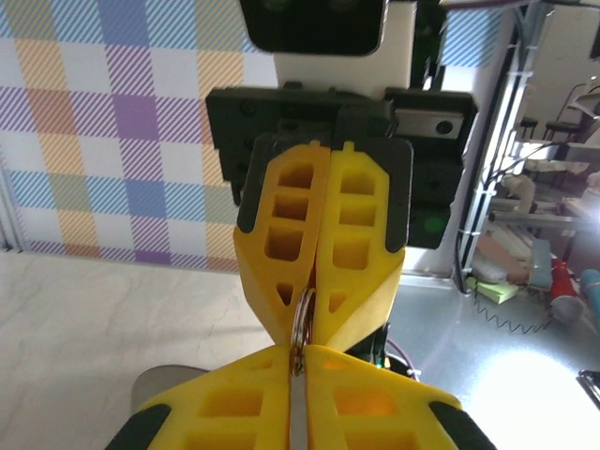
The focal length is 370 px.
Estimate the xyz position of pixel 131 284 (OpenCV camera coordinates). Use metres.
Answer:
(-0.322, 0.115, 0.724)

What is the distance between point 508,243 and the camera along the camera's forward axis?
0.99m

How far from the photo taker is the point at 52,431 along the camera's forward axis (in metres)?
0.45

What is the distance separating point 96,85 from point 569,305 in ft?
3.27

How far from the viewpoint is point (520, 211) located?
1149mm

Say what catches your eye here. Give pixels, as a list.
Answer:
- thin silvery keyring (300, 336)

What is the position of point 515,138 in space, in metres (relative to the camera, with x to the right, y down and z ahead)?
(0.402, -0.160, 0.665)

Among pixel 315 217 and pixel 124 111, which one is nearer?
pixel 315 217

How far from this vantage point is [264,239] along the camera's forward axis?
0.354ft

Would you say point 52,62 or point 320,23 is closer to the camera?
point 320,23

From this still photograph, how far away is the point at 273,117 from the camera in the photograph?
13.7 cm

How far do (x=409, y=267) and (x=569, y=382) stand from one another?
34.9cm

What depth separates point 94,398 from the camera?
49.0 centimetres

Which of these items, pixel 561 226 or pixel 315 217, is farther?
pixel 561 226

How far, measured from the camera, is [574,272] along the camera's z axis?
0.85 m

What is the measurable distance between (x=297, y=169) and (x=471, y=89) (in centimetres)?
66.8

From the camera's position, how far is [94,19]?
2.182ft

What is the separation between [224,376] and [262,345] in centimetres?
55.0
